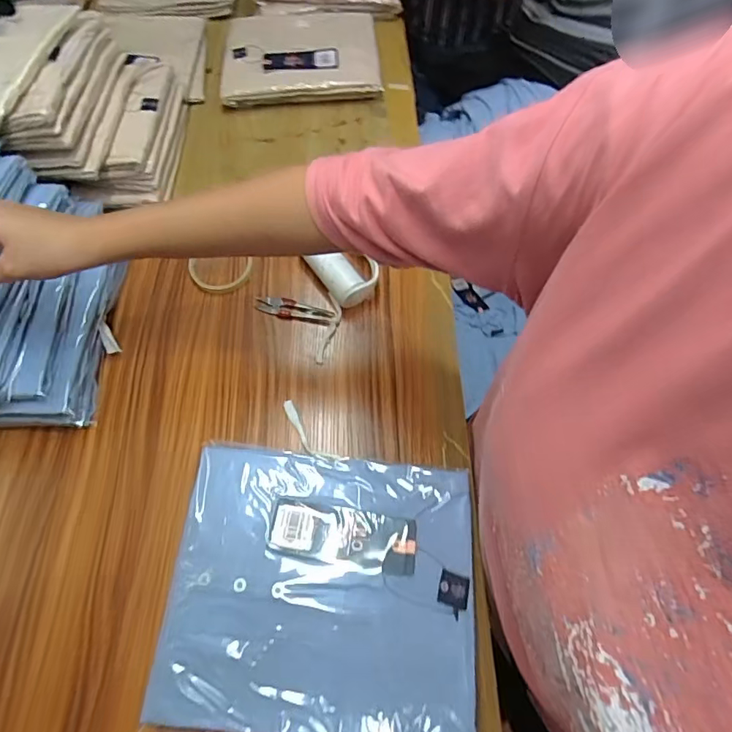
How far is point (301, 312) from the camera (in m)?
0.604
